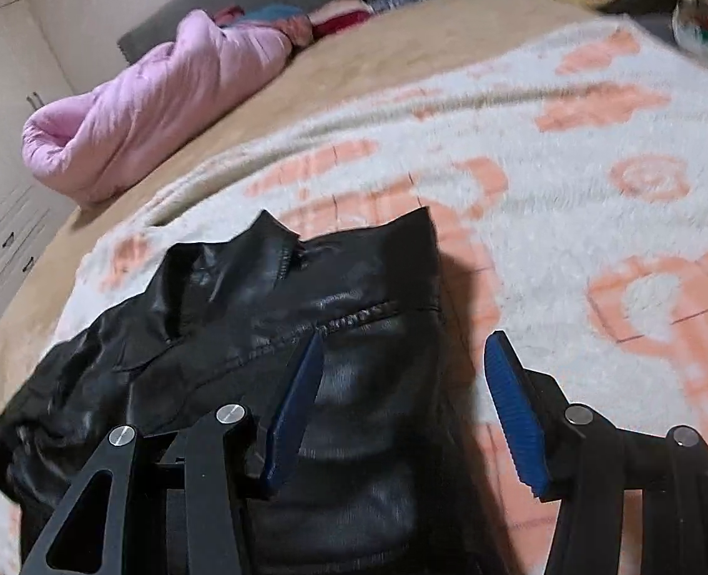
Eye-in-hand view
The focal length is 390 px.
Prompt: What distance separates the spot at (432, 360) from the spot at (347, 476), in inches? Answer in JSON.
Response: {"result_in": 2.6}

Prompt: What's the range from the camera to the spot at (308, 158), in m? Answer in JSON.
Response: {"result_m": 0.467}

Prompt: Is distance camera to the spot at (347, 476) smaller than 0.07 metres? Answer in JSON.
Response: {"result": false}

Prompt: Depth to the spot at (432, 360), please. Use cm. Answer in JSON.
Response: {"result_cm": 17.5}

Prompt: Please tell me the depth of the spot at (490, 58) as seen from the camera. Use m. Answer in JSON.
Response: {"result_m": 0.488}

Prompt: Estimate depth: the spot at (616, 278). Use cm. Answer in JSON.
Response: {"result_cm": 17.9}

